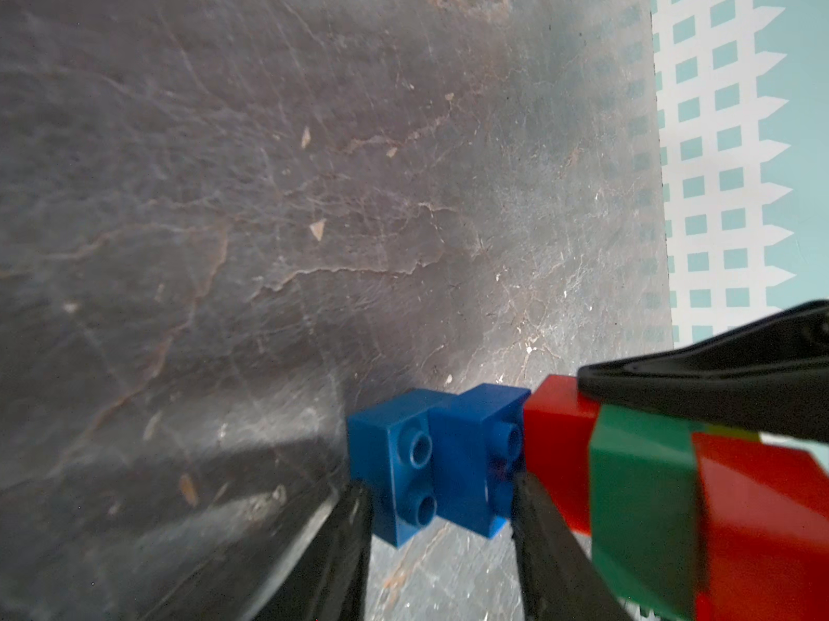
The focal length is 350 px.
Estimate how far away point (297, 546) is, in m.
0.09
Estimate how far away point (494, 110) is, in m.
0.18
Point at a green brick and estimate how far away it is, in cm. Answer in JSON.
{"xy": [644, 466], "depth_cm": 7.5}
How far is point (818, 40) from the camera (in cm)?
48.6
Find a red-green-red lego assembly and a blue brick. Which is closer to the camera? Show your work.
Red-green-red lego assembly: at (800, 557), depth ≈ 5.6 cm
Blue brick: at (477, 422), depth ≈ 9.7 cm
Comparison: 5.6 < 9.7
Answer: red-green-red lego assembly
